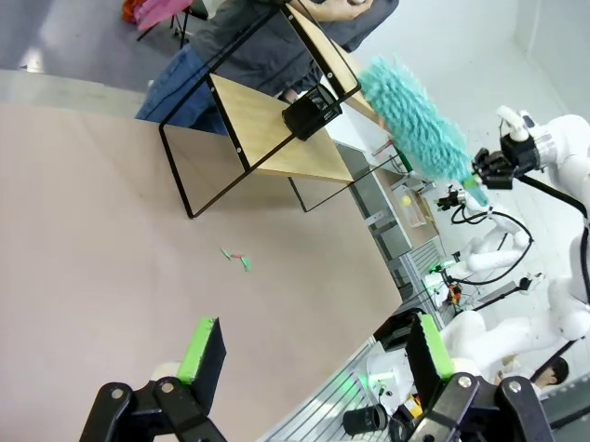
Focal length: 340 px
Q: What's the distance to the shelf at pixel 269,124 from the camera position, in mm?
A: 619
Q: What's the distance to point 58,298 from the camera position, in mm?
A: 332
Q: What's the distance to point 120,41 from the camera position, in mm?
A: 2144
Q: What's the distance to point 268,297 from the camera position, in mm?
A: 634
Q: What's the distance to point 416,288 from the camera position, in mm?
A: 2011
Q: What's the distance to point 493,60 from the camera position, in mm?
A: 2971
